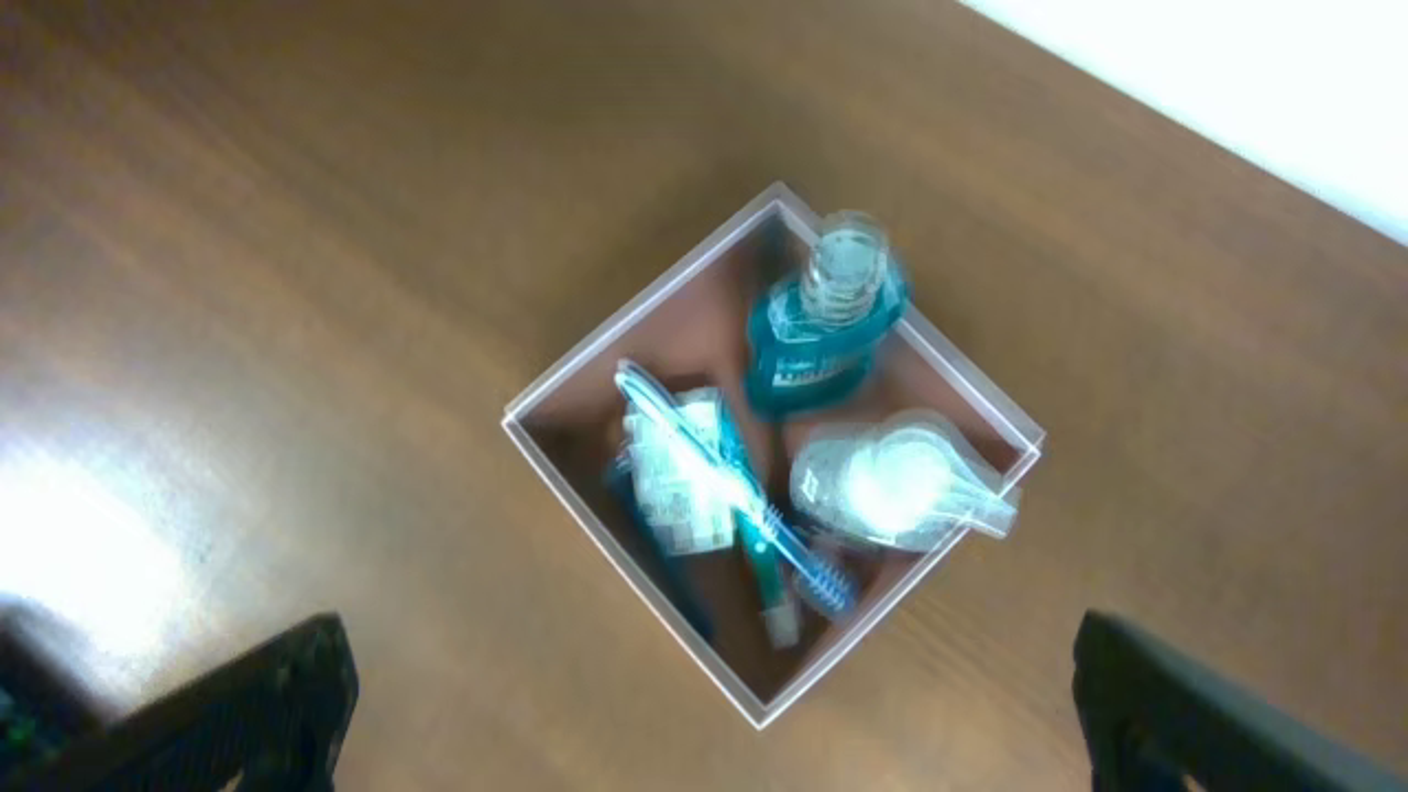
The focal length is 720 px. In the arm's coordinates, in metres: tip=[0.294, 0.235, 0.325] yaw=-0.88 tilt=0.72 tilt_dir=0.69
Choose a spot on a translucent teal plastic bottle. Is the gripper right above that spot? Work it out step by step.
Translucent teal plastic bottle: at (828, 311)
Going straight down, the gripper lands at: (702, 617)
Error right in the picture ≈ 0.053 m
Error up in the picture ≈ 0.127 m
Picture right, in the arm's axes = (cos(yaw), sin(yaw)) = (cos(-0.88), sin(-0.88)) = (0.637, -0.771)
Picture up, in the arm's axes = (-sin(yaw), cos(yaw)) = (0.771, 0.637)
Move = error right × picture right + error up × picture up = 0.053 × (0.637, -0.771) + 0.127 × (0.771, 0.637) = (0.132, 0.040) m
New position = tip + move = (0.294, 0.235) + (0.132, 0.040) = (0.426, 0.275) m
Length of the move = √(0.132² + 0.040²) = 0.138 m
Lined up (within 0.02 m)? 0.138 ≥ 0.02, so no
